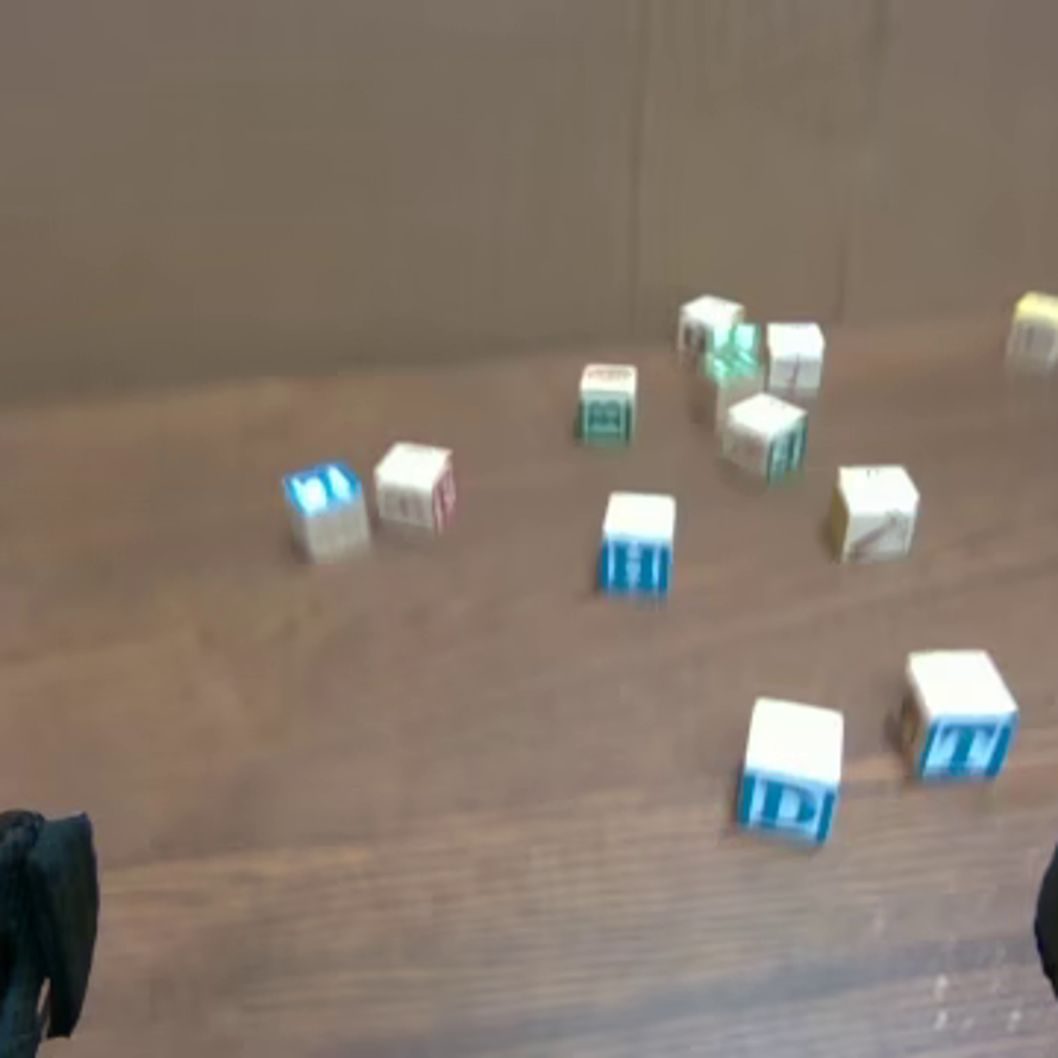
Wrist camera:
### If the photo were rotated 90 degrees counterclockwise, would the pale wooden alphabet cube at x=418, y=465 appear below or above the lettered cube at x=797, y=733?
Below.

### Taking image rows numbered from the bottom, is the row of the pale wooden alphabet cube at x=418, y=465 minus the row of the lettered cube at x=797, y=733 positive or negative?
Positive.

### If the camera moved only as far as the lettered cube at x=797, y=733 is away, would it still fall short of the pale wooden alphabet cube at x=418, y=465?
Yes.

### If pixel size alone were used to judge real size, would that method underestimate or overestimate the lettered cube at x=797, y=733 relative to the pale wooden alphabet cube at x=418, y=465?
Overestimate.

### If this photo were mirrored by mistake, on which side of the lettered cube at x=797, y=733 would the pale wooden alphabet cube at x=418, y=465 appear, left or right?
Right.

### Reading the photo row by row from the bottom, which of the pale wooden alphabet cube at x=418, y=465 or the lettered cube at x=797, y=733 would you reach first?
The lettered cube.

